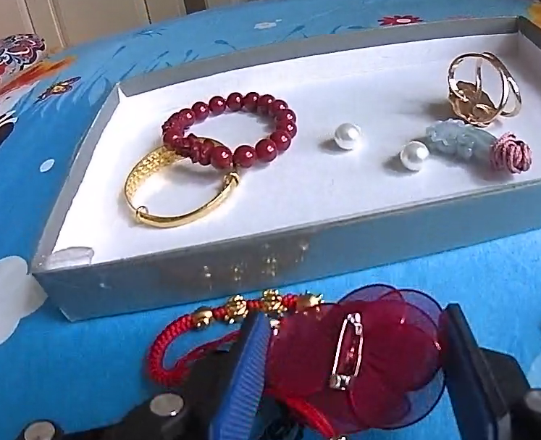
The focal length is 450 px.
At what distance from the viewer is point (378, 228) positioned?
15.4 centimetres

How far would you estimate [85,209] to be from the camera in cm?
21.5

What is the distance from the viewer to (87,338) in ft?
0.58

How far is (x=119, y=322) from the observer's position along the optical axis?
0.587 feet

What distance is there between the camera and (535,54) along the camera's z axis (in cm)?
25.3

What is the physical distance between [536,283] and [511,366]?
0.267 feet

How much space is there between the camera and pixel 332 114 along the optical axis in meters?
0.25

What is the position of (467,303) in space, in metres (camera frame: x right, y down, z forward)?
(0.072, 0.031, 0.151)

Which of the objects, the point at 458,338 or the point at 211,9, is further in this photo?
the point at 211,9

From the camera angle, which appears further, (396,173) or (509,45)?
(509,45)

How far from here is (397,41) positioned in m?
0.28

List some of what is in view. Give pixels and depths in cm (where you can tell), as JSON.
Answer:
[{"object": "red cord bracelet", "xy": [189, 341]}, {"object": "safety pin", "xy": [356, 367], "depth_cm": 11.2}, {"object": "gold ring", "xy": [481, 86]}, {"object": "gold bangle", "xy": [179, 192]}, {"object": "grey tray", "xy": [356, 254], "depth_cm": 16.4}, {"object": "red bead bracelet", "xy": [230, 130]}]

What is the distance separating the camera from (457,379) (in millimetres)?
95

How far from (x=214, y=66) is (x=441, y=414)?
0.25m

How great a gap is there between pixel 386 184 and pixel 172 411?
15.3 cm

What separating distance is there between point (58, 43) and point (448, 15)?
2.918 ft

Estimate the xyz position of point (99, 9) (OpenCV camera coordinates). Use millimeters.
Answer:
(-386, -439, 839)

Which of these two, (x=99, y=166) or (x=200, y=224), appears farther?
(x=99, y=166)
